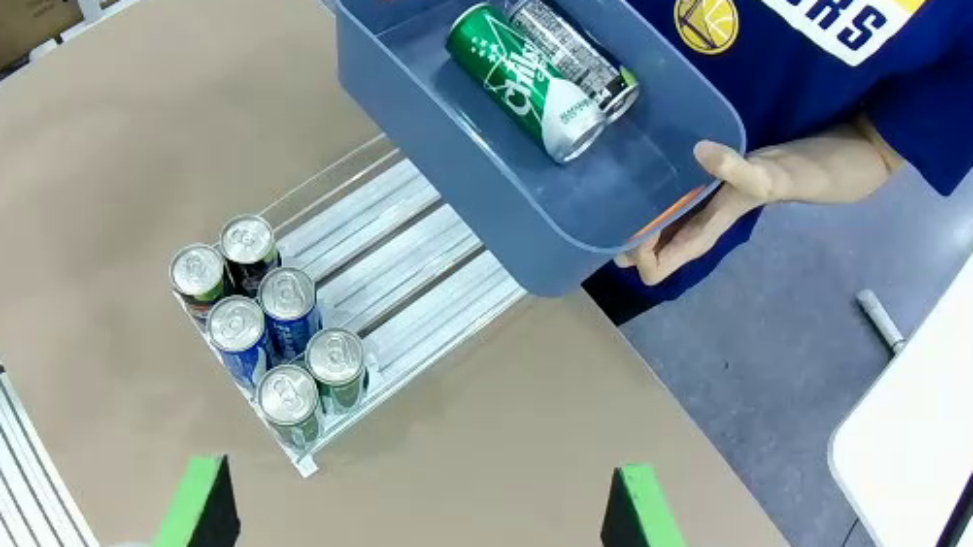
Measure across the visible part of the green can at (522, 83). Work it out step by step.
True size ≈ 4.9 cm
Edge pixels: (501, 104), (547, 59)
Apparent size = √((547 − 501)² + (104 − 59)²) = 64 px
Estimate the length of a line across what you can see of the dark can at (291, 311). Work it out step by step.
True size ≈ 4.2 cm
Edge pixels: (268, 318), (315, 305)
Apparent size = √((315 − 268)² + (318 − 305)²) = 49 px
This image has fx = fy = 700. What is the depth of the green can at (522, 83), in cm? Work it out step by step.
Distance = focal length × true size ÷ apparent size = 700 × 4.9 ÷ 64 = 53.6 cm
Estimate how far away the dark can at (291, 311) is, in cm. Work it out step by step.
Distance = focal length × true size ÷ apparent size = 700 × 4.2 ÷ 49 = 60.0 cm
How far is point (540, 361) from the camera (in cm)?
74.8
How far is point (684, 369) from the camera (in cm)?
173.3
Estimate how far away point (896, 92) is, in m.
0.481
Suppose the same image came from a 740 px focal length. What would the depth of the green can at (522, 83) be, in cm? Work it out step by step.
Distance = focal length × true size ÷ apparent size = 740 × 4.9 ÷ 64 = 56.7 cm
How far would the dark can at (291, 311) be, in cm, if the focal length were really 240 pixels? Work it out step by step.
Distance = focal length × true size ÷ apparent size = 240 × 4.2 ÷ 49 = 20.6 cm
